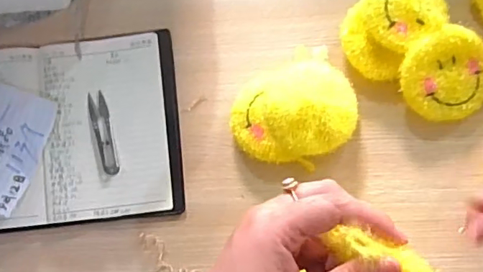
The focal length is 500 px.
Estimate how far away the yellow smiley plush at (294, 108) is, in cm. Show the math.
Edges: (242, 150), (347, 77)
Physical size ≈ 16.1 cm
Apparent size = √((347 − 242)² + (150 − 77)²) = 128 px
Depth = focal length × physical size ÷ apparent size = 500 × 16.1 ÷ 128 = 62.9 cm
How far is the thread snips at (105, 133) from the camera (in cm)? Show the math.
Edges: (98, 91), (114, 175)
Physical size ≈ 11.5 cm
Apparent size = √((114 − 98)² + (175 − 91)²) = 86 px
Depth = focal length × physical size ÷ apparent size = 500 × 11.5 ÷ 86 = 66.9 cm
